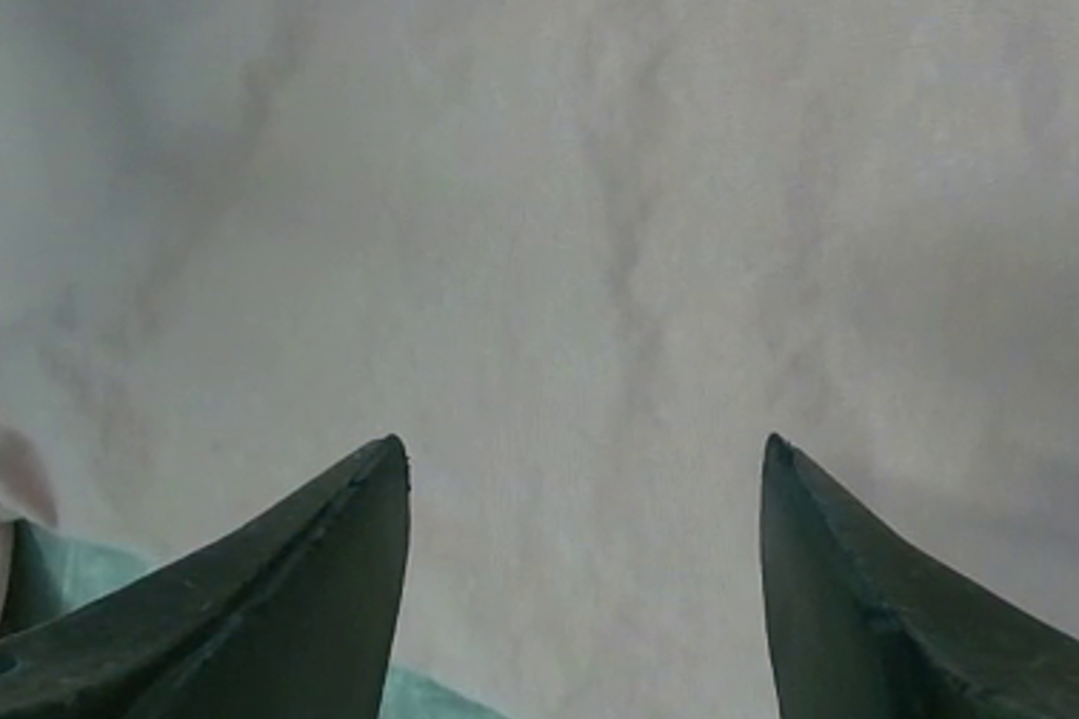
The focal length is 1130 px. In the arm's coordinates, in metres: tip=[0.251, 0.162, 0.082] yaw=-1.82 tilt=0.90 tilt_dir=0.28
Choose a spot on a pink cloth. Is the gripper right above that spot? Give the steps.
Pink cloth: pixel (575, 72)
Going straight down, the gripper lands at: (802, 388)
Error right in the picture ≈ -0.048 m
Error up in the picture ≈ 0.060 m
Picture right, in the arm's axes = (cos(yaw), sin(yaw)) = (cos(-1.82), sin(-1.82)) = (-0.247, -0.969)
Picture up, in the arm's axes = (-sin(yaw), cos(yaw)) = (0.969, -0.247)
Move = error right * picture right + error up * picture up = -0.048 * (-0.247, -0.969) + 0.060 * (0.969, -0.247) = (0.070, 0.032) m
Target = tip + move = (0.251, 0.162) + (0.070, 0.032) = (0.321, 0.194) m
Distance to move = sqrt(0.070^2 + 0.032^2) = 0.077 m
Lined up (within 0.02 m)? 0.077 >= 0.02, so no
